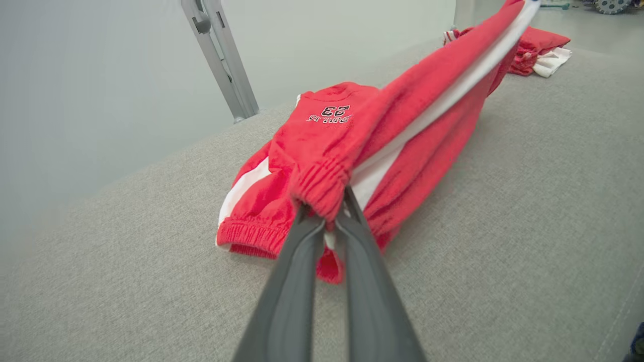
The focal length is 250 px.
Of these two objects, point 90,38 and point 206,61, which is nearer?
point 90,38

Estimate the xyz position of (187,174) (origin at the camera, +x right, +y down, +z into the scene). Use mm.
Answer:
(-175, 2, 320)

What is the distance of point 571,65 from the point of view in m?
0.380

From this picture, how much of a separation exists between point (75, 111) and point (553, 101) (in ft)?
2.857

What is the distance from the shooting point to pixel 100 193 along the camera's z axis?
337 mm

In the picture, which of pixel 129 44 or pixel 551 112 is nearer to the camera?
pixel 551 112

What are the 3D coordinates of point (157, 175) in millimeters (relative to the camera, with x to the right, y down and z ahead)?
(-228, 4, 337)

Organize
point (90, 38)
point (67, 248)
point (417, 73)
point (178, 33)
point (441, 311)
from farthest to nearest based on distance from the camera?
point (178, 33) → point (90, 38) → point (67, 248) → point (441, 311) → point (417, 73)

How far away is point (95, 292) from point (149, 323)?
75 millimetres

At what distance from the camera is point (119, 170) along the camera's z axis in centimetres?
61.1

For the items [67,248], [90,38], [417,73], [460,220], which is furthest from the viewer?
[90,38]

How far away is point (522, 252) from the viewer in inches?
7.39

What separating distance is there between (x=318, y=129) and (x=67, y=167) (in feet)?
2.089

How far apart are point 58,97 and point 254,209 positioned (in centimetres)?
60.4

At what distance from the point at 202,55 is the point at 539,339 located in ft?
2.447

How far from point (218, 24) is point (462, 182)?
2.084 ft

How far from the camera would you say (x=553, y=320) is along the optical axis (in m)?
0.157

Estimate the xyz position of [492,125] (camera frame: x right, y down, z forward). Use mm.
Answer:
(205, -57, 290)

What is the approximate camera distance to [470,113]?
16.4 cm

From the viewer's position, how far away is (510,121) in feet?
0.964

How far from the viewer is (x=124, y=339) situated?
178 mm

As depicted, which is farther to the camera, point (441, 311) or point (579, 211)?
point (579, 211)

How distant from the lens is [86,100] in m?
0.515
